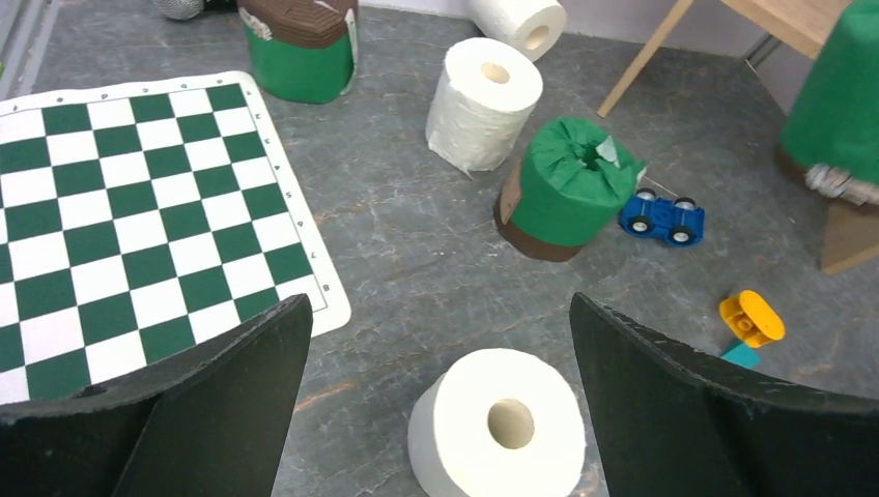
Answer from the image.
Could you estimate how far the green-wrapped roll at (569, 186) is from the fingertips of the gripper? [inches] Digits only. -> 11.8
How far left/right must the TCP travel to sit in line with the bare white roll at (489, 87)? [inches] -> 1.9 right
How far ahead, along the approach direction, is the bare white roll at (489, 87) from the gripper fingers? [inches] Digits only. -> 13.8
